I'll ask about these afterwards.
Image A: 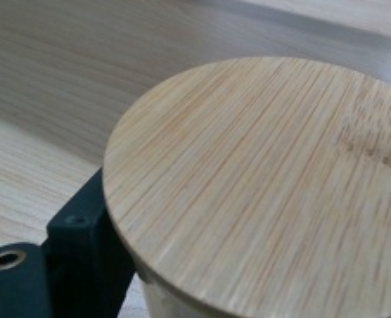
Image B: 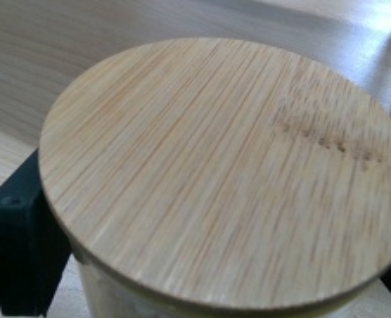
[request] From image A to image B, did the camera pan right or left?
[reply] Right.
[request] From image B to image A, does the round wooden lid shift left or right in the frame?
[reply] Right.
